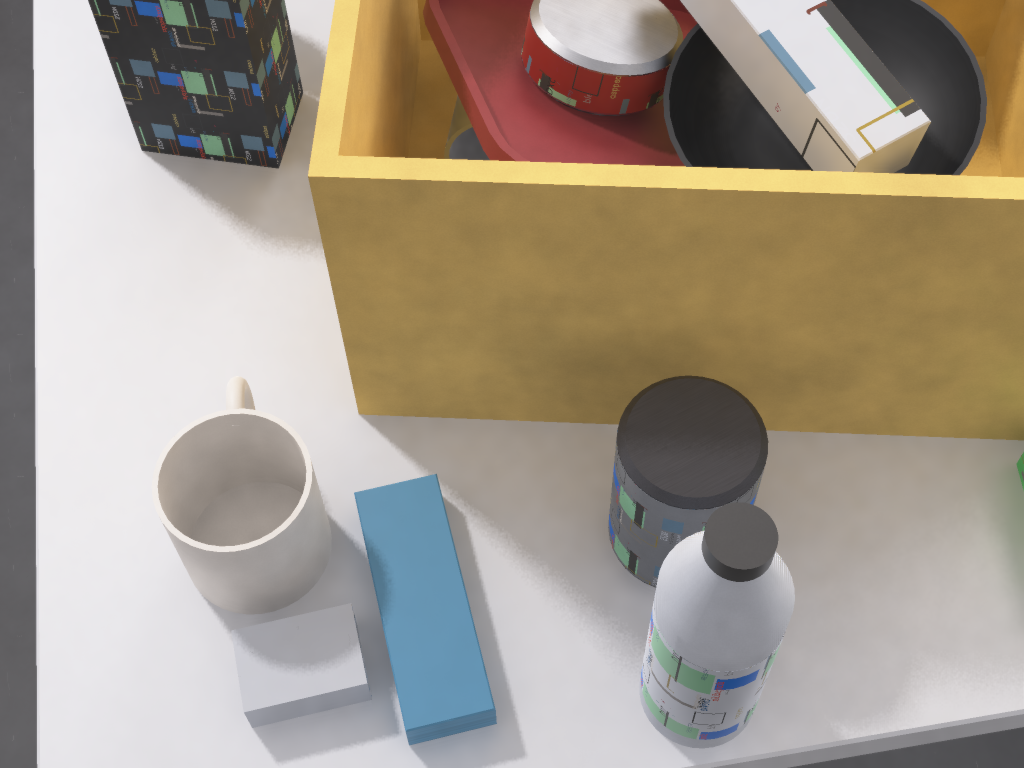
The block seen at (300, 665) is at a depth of 75.7cm.
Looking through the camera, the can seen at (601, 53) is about 78.3cm away.
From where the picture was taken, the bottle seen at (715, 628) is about 63.4cm away.
